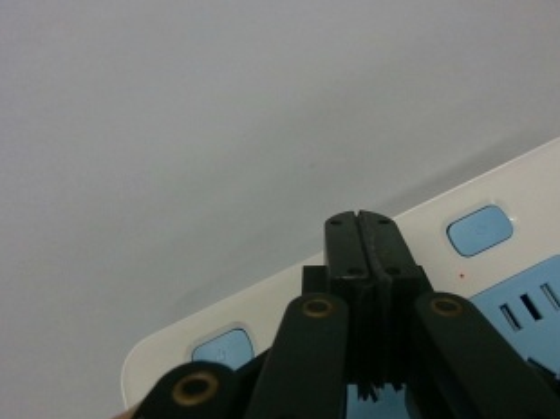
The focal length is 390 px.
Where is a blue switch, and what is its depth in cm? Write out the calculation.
Location: (483, 230)
Edge pixels: (452, 244), (507, 217)
Apparent span = sqrt((507 - 452)^2 + (244 - 217)^2) = 61 px
Physical span: about 1.9 cm
Depth = focal length * physical span / apparent span = 390 * 1.9 / 61 = 12.1 cm
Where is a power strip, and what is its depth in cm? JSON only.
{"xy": [551, 239], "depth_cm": 11.3}
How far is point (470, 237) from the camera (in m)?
0.12
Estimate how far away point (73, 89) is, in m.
0.20
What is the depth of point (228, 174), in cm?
17.0
